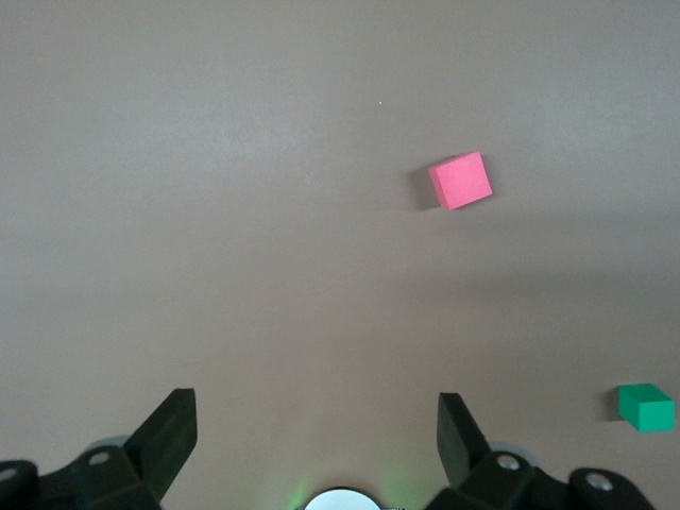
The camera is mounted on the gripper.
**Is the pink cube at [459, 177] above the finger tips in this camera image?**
Yes.

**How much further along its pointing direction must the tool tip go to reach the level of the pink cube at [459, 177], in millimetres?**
Approximately 385 millimetres.

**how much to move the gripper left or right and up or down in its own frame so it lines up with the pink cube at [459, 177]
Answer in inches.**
Move the gripper 6.3 inches right and 5.3 inches up.

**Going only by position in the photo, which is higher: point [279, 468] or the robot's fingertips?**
The robot's fingertips are higher in the photo.

